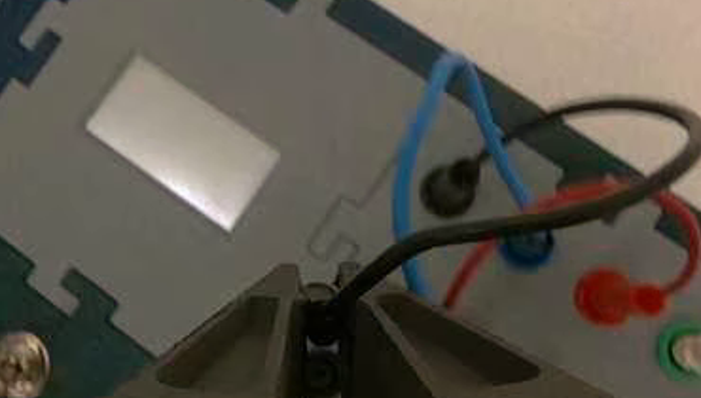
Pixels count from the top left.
the surface at x=499, y=46 rearward offset from the surface at x=57, y=226 (inches):
3.6
nearer the camera, the surface at x=304, y=2 or the surface at x=683, y=16:
surface at x=304, y=2
dist the surface at x=188, y=118 to the surface at x=652, y=54 (inches):
7.1
